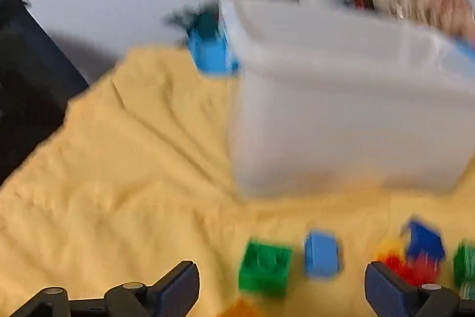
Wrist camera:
Query: If you faced the camera, which of your ears, left or right, would be farther from the translucent white bin @ (345, 99)?
Result: Right
Query: Does a rightward nudge carry the translucent white bin @ (345, 99) toward the centre or away from the centre of the image?
Result: Away from the centre
Query: Going by the picture, should the blue brick @ (320, 247) be shifted right or left to make it more off-centre?
Result: Right
